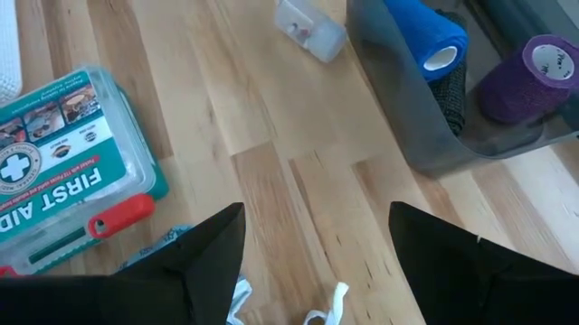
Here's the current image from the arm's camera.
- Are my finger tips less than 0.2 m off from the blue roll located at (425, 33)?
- yes
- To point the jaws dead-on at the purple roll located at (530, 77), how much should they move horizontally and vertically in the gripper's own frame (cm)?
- right: 15.0 cm, up: 4.1 cm
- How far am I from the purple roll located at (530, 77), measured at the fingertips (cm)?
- approximately 19.3 cm
